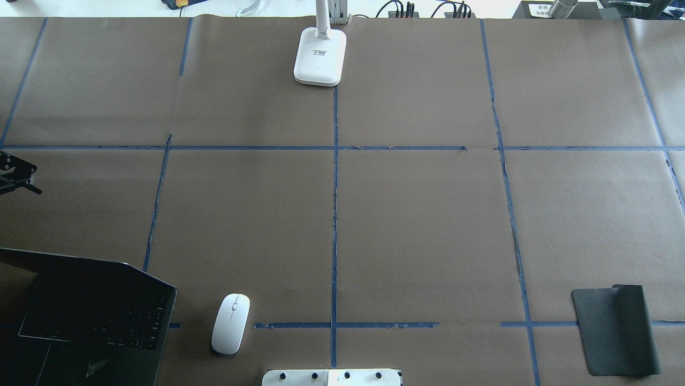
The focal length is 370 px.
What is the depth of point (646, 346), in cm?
73.4
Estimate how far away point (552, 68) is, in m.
0.982
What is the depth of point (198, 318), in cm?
76.1
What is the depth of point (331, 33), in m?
0.980
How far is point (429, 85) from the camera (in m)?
0.971
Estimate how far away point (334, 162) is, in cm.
88.6
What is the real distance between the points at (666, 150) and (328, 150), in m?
0.814
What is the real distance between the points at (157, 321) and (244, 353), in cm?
18.7
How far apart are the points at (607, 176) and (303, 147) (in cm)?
71.9
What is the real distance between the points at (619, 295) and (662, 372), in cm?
15.1
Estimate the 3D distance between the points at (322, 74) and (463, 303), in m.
0.629
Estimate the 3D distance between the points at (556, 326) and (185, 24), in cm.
116.6
